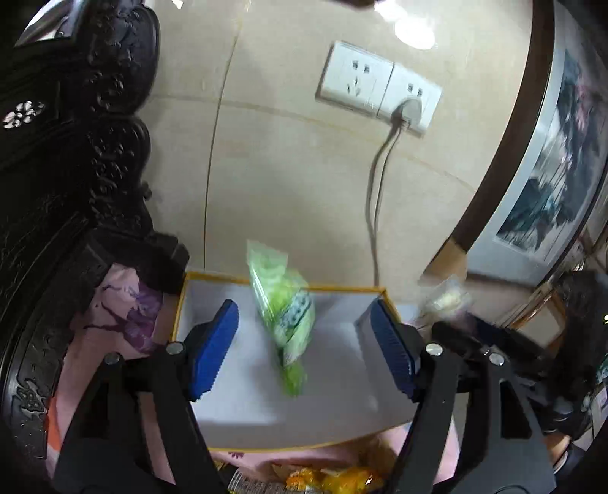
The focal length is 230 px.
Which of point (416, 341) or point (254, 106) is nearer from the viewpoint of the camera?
point (416, 341)

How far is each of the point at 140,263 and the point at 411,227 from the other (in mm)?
492

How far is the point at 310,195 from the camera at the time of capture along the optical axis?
365 mm

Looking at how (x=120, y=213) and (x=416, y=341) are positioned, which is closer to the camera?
(x=416, y=341)

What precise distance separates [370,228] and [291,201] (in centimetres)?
14.8

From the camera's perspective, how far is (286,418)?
10.50 inches

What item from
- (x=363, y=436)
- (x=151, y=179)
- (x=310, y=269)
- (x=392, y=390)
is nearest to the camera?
(x=363, y=436)

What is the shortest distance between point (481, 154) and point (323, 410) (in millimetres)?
510

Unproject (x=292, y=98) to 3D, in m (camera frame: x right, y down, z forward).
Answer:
(-0.015, -0.192, 0.271)

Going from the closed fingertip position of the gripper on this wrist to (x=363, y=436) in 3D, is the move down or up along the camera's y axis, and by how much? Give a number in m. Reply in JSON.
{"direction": "down", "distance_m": 0.177}

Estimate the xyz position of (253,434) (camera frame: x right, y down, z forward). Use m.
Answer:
(-0.069, 0.265, 0.234)

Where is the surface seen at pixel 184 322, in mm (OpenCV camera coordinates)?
(-160, 109, 273)

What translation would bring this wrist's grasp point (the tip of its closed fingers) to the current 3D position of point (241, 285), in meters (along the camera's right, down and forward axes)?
(-0.089, 0.027, 0.190)

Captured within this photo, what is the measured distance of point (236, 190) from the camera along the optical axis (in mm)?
354

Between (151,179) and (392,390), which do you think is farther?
(151,179)

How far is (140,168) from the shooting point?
0.786 ft

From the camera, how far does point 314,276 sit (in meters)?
0.47

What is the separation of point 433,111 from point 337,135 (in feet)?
0.52

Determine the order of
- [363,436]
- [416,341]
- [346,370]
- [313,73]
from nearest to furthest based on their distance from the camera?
[416,341]
[363,436]
[313,73]
[346,370]

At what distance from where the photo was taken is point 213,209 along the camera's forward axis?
372mm

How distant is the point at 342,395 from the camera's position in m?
0.32

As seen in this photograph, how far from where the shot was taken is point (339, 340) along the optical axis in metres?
0.41

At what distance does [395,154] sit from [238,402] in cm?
43.6

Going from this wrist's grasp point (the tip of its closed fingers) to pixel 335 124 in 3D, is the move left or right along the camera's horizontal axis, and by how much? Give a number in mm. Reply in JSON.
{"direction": "right", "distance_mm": 44}

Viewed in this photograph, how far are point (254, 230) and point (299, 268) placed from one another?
0.12 m

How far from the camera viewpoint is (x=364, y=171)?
34.0cm

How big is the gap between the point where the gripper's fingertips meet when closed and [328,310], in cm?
28.1
